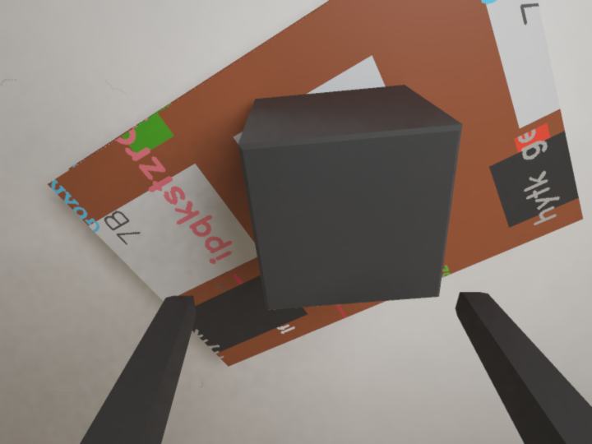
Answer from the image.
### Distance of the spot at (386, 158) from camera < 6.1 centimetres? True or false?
false

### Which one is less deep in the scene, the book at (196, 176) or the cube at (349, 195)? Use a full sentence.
In the comparison between the book at (196, 176) and the cube at (349, 195), the closer to the camera is the cube.

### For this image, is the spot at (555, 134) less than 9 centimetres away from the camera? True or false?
false

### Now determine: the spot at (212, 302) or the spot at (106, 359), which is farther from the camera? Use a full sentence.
Seen from the camera, of the spot at (212, 302) and the spot at (106, 359) the further one is the spot at (106, 359).

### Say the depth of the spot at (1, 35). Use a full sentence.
From where the picture was taken, the spot at (1, 35) is about 15.8 centimetres away.

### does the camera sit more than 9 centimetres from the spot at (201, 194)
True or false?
true

